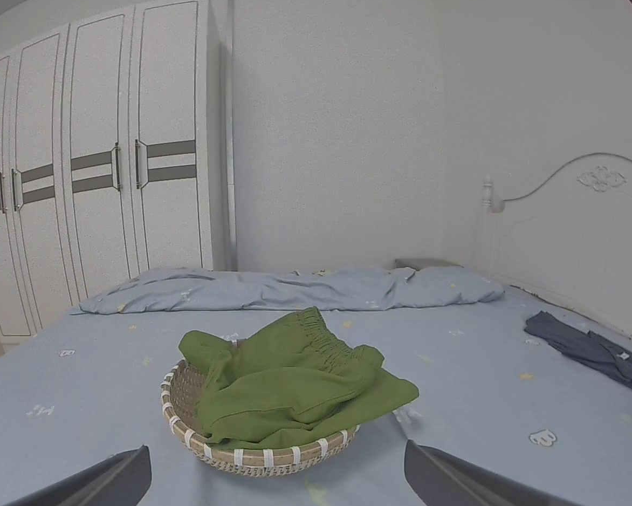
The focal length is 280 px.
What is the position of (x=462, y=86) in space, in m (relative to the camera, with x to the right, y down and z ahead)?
(1.017, -1.179, 1.757)

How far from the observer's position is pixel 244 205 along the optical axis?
182.6 cm

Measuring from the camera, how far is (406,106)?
1.95m

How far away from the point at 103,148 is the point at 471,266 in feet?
7.24

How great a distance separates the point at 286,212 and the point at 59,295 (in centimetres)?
148.9

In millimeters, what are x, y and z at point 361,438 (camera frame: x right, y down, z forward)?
(67, 243, 321)

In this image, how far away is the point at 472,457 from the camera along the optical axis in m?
0.28

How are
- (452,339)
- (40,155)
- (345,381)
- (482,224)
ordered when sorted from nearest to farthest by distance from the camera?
1. (345,381)
2. (452,339)
3. (40,155)
4. (482,224)

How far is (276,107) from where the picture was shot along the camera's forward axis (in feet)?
5.86

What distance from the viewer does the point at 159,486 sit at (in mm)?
207

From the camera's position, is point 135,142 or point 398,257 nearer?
point 135,142

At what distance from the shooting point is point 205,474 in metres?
0.24

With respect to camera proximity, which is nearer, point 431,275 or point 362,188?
point 431,275

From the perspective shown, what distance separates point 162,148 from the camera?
122.3cm

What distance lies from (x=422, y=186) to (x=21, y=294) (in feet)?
9.02

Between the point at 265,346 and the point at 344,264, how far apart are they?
5.292 feet

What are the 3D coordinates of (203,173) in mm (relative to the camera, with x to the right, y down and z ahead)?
(-528, -395, 1282)

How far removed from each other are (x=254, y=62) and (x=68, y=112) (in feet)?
3.87

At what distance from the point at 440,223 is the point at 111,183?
2.15 meters

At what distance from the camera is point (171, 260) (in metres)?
1.29

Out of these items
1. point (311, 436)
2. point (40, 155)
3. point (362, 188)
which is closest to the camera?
point (311, 436)

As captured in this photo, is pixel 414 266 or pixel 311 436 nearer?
pixel 311 436

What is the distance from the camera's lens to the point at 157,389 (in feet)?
1.30
